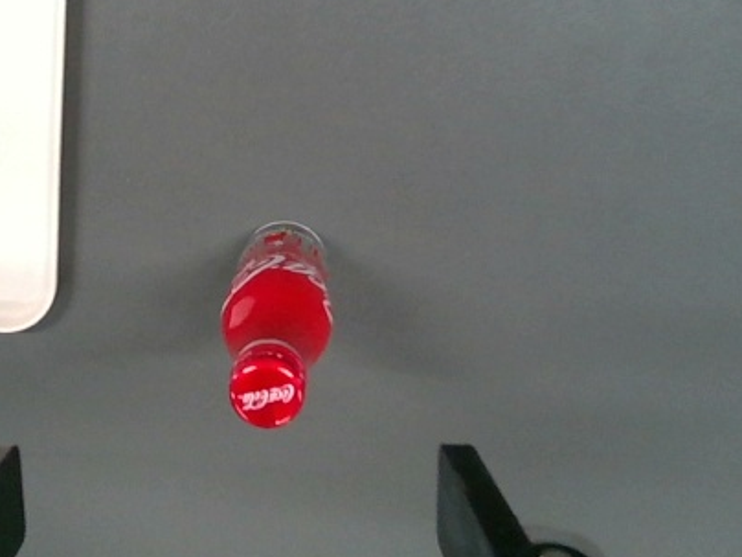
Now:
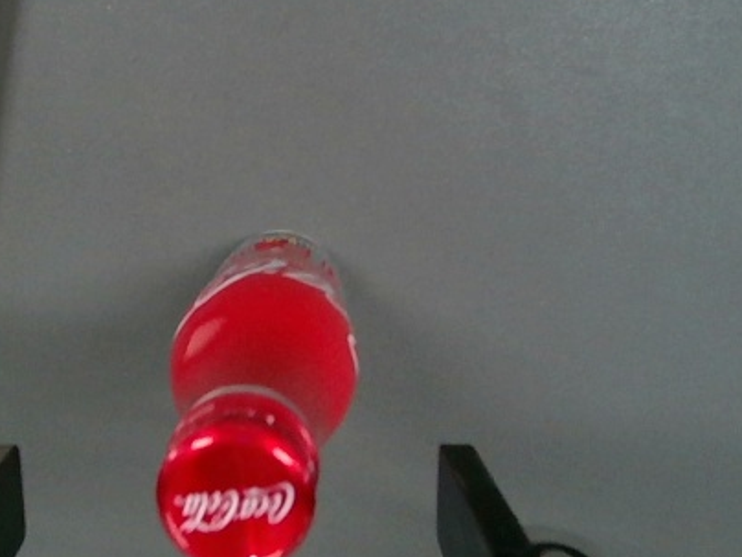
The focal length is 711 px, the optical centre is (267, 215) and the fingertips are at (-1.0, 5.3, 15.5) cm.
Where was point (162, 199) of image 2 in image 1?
[198, 207]
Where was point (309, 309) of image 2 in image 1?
[302, 289]
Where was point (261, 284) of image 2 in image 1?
[271, 275]
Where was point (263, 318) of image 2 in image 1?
[275, 300]
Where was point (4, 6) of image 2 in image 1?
[72, 84]
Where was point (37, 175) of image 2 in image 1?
[108, 198]
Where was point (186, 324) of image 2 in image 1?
[228, 303]
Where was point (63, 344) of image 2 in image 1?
[139, 312]
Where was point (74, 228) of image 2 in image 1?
[138, 233]
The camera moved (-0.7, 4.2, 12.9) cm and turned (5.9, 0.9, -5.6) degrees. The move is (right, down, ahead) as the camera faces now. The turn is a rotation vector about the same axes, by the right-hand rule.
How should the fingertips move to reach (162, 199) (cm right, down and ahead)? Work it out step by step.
Match in image 1: (198, 207)
Lens distortion: small
With the camera's turn undone = (198, 207) rotated by (-5.9, -0.9, 5.6) degrees = (184, 273)
Shift in y = 273 − 199 = 74 px
Pixels from centre = 273 − 215 = 58 px
Depth = (focal length × move down − pixels from centre × move ahead) ÷ shift = (711 × 4.2 − 58 × 12.9) ÷ 74 = (2986.2 − 748.2) ÷ 74 = 2238 ÷ 74 = 30.2 cm
Right of the camera = (x − centre x) × depth ÷ focal length = (162 − 267) × 30.2 ÷ 711 = -4.5 cm
Down from the camera = (y − centre y) × depth ÷ focal length = (199 − 215) × 30.2 ÷ 711 = -0.7 cm
From the fingertips = (right, down, depth) − fingertips = (-4.5, -0.7, 30.2) − (-1.0, 5.3, 15.5) = (-3.5, -6.0, 14.7) cm
Between the fingers? no
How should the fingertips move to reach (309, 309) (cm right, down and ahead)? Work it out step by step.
Match in image 1: (302, 289)
Lens distortion: small
With the camera's turn undone = (302, 289) rotated by (-5.9, -0.9, 5.6) degrees = (280, 366)
Shift in y = 366 − 309 = 57 px
Pixels from centre = 366 − 215 = 151 px
Depth = (focal length × move down − pixels from centre × move ahead) ÷ shift = (711 × 4.2 − 151 × 12.9) ÷ 57 = (2986.2 − 1947.9) ÷ 57 = 1038.3 ÷ 57 = 18.2 cm
Right of the camera = (x − centre x) × depth ÷ focal length = (309 − 267) × 18.2 ÷ 711 = 1.1 cm
Down from the camera = (y − centre y) × depth ÷ focal length = (309 − 215) × 18.2 ÷ 711 = 2.4 cm
From the fingertips = (right, down, depth) − fingertips = (1.1, 2.4, 18.2) − (-1.0, 5.3, 15.5) = (2.1, -2.9, 2.7) cm
Between the fingers? no
